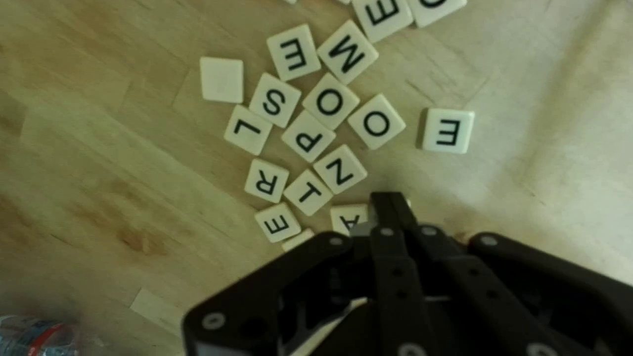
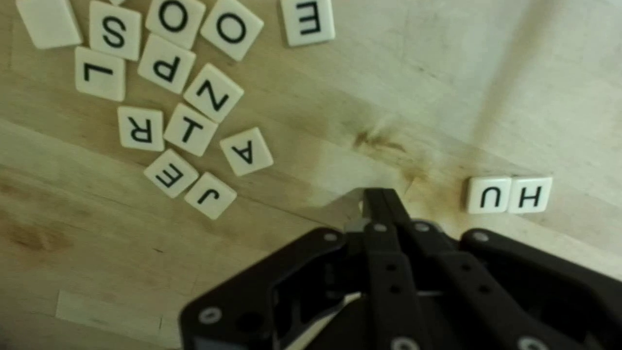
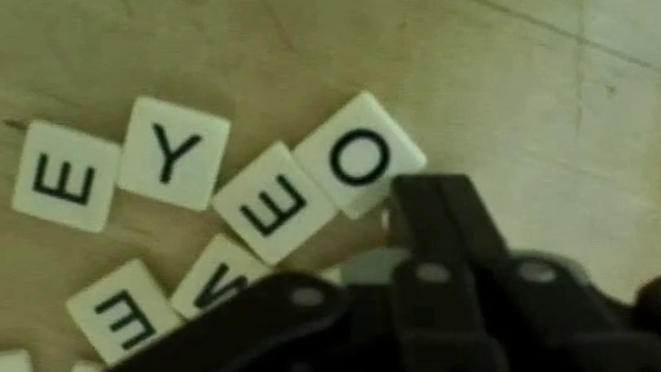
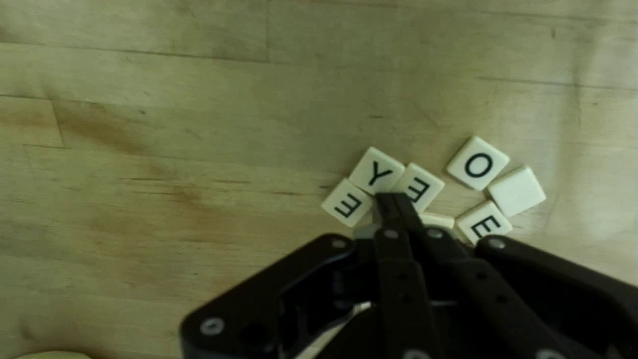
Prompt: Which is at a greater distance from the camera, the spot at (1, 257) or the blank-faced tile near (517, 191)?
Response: spot at (1, 257)

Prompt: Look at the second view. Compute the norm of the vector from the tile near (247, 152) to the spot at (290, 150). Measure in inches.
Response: 0.8

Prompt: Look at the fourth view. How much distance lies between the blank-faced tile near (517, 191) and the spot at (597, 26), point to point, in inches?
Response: 2.7

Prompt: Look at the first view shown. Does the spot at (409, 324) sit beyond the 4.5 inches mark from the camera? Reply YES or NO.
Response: NO

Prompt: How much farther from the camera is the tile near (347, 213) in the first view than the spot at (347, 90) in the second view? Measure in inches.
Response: 1.0

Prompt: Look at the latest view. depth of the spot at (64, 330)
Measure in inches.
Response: 9.3

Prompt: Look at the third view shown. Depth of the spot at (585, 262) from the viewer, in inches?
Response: 7.2

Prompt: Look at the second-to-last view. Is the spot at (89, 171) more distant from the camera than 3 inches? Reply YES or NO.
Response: YES

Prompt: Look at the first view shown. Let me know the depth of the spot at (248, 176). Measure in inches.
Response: 7.0

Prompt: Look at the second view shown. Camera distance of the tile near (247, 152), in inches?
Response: 6.3

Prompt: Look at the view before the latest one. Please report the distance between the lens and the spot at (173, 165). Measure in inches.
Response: 6.8

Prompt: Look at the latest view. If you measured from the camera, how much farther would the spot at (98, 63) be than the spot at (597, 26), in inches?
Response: 0.9

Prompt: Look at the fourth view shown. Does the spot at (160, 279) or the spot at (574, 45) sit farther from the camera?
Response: spot at (160, 279)

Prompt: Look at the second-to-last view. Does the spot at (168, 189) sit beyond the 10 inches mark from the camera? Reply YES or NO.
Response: NO

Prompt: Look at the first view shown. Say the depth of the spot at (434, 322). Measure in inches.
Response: 3.4

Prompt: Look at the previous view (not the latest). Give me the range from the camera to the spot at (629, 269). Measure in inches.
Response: 7.2

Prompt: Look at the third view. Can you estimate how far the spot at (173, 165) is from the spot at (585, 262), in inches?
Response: 3.3

